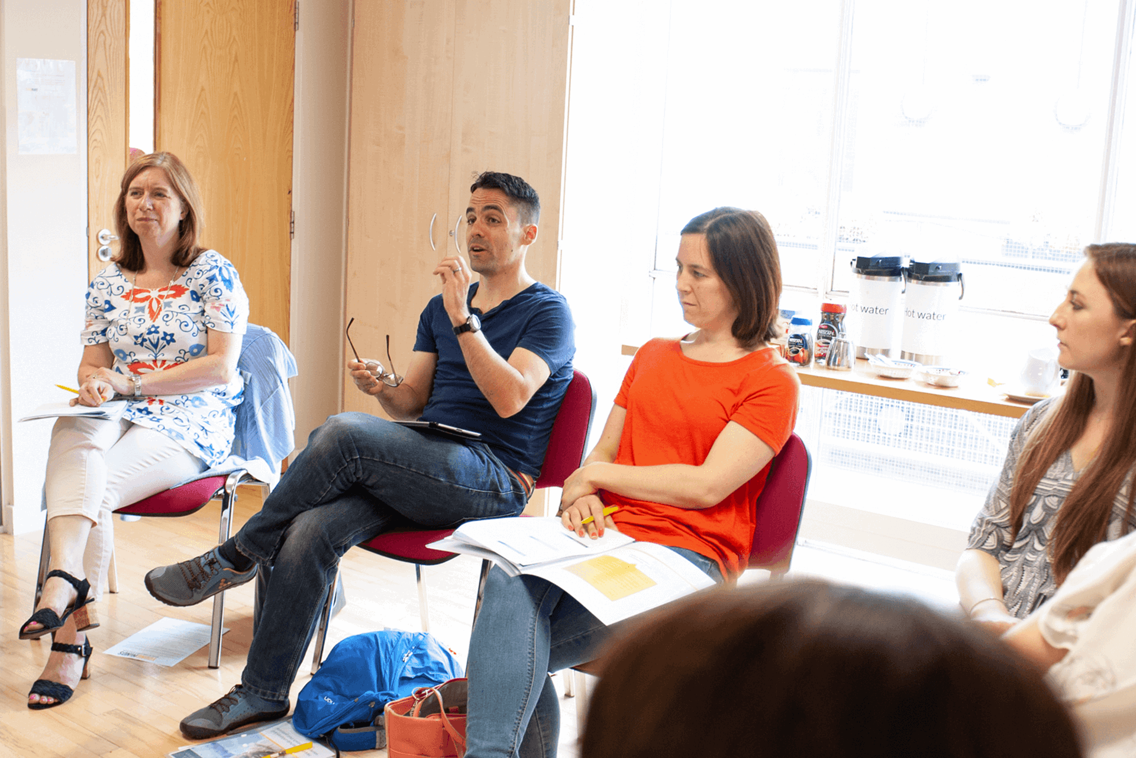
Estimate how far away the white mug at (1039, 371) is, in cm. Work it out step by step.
Opposite edges: (1043, 347), (1043, 395)
Actual size ≈ 12.2 cm
Apparent size = 395 − 347 = 48 px
Focal length ≈ 970 px
Depth = focal length × actual size / apparent size = 970 × 12.2 / 48 = 246.5 cm
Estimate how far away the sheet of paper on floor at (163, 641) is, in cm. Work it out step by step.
Opposite edges: (103, 652), (210, 628)
Actual size ≈ 28.9 cm
Apparent size = √((210 − 103)² + (652 − 628)²) = 110 px
Depth = focal length × actual size / apparent size = 970 × 28.9 / 110 = 254.8 cm
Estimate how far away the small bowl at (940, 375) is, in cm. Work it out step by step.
Opposite edges: (919, 370), (967, 375)
Actual size ≈ 13.2 cm
Apparent size = √((967 − 919)² + (375 − 370)²) = 48 px
Depth = focal length × actual size / apparent size = 970 × 13.2 / 48 = 266.8 cm
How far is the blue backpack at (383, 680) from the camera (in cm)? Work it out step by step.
Opposite edges: (305, 736), (430, 634)
Actual size ≈ 35.8 cm
Apparent size = √((430 − 305)² + (736 − 634)²) = 161 px
Depth = focal length × actual size / apparent size = 970 × 35.8 / 161 = 215.7 cm
